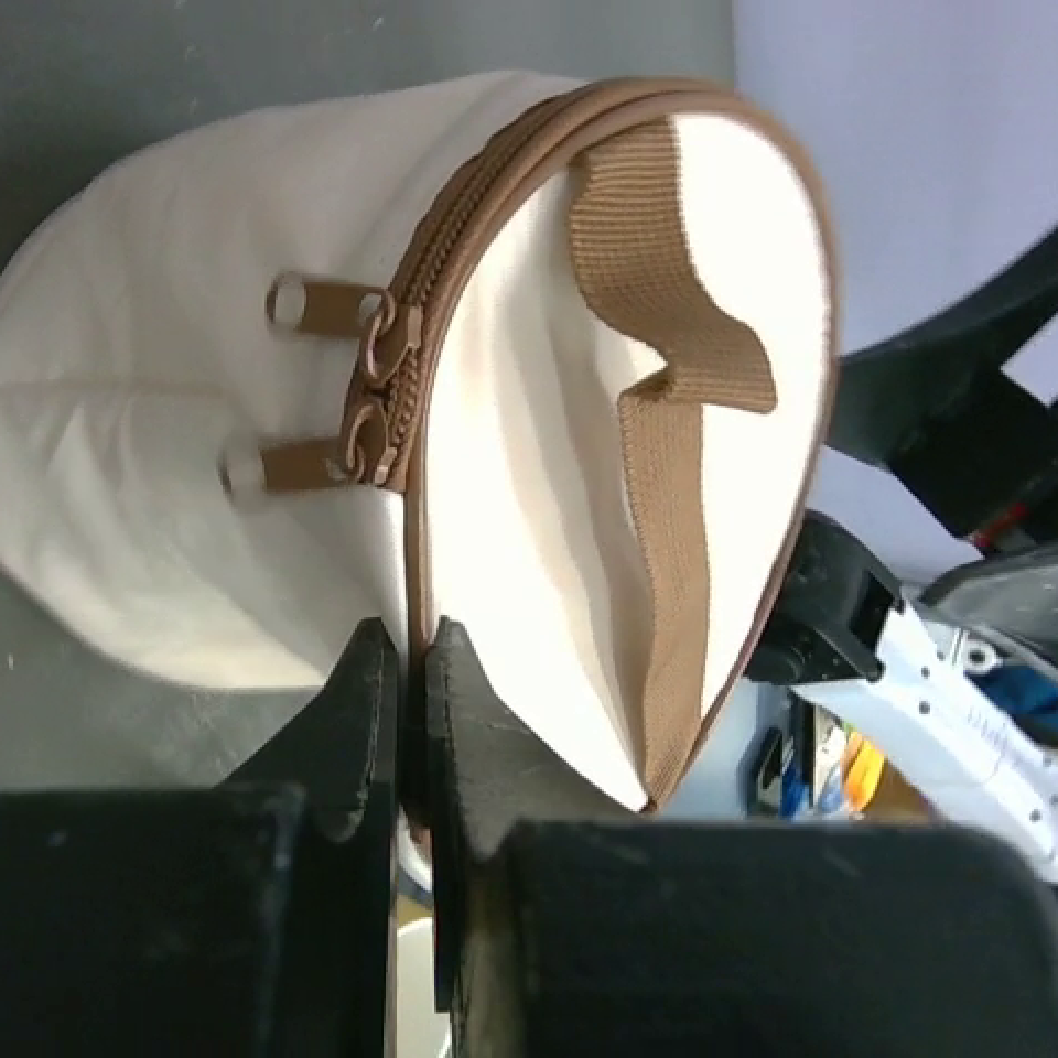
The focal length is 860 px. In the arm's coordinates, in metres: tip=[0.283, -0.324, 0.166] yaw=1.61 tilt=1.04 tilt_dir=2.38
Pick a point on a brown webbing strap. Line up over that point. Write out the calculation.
Brown webbing strap: at (631, 258)
Spot straight below the gripper: (14, 527)
Offset right in the picture: about 0.053 m
Offset up in the picture: about 0.066 m
Picture right, in the arm's axes = (cos(yaw), sin(yaw)) = (cos(1.61), sin(1.61)) = (-0.039, 0.999)
Picture up, in the arm's axes = (-sin(yaw), cos(yaw)) = (-0.999, -0.039)
Move = offset right * picture right + offset up * picture up = 0.053 * (-0.039, 0.999) + 0.066 * (-0.999, -0.039) = (-0.068, 0.050) m
Goal = tip + move = (0.283, -0.324) + (-0.068, 0.050) = (0.215, -0.274) m
Distance to move = sqrt((-0.068)^2 + 0.050^2) = 0.084 m
Lined up to begin with (within 0.02 m)? 0.084 >= 0.02, so no
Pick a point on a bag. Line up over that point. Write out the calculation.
Bag: at (591, 353)
Spot straight below the gripper: (14, 527)
Offset right in the picture: about 0.055 m
Offset up in the picture: about 0.048 m
Picture right, in the arm's axes = (cos(yaw), sin(yaw)) = (cos(1.61), sin(1.61)) = (-0.039, 0.999)
Picture up, in the arm's axes = (-sin(yaw), cos(yaw)) = (-0.999, -0.039)
Move = offset right * picture right + offset up * picture up = 0.055 * (-0.039, 0.999) + 0.048 * (-0.999, -0.039) = (-0.050, 0.053) m
Goal = tip + move = (0.283, -0.324) + (-0.050, 0.053) = (0.233, -0.271) m
Distance to move = sqrt((-0.050)^2 + 0.053^2) = 0.073 m
Lined up to begin with (within 0.02 m)? 0.073 >= 0.02, so no
